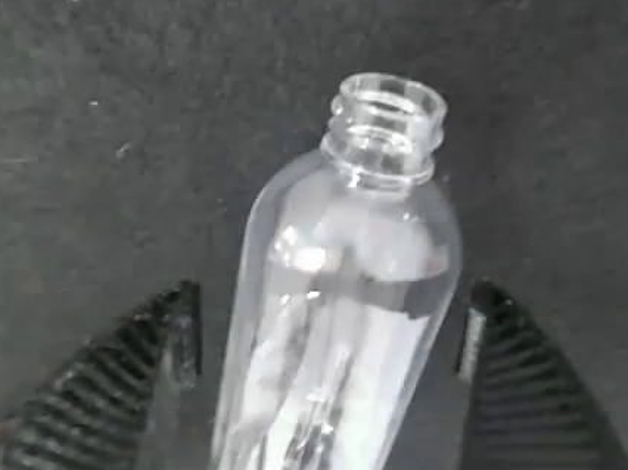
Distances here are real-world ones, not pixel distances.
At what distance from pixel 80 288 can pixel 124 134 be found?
0.163 feet

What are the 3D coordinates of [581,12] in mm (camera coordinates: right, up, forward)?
(49, 41, 126)

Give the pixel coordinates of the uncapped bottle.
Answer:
(341, 355)

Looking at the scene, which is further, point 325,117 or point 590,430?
point 325,117

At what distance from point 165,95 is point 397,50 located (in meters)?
0.049

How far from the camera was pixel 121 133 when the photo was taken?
147 mm

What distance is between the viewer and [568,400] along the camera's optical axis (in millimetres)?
102

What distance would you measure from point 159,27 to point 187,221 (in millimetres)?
47

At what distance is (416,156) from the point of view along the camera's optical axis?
12.1cm

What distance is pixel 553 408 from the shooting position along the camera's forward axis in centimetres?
10.0

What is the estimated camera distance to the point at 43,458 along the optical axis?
87 millimetres

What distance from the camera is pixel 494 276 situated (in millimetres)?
161

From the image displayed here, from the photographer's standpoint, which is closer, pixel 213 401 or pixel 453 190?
pixel 453 190

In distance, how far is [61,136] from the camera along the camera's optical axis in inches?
5.83

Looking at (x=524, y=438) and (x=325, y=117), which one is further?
(x=325, y=117)

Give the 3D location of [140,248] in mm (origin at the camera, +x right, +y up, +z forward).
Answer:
(-43, -3, 165)

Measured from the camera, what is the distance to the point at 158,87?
14.0cm

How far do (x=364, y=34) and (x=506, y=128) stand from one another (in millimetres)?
35
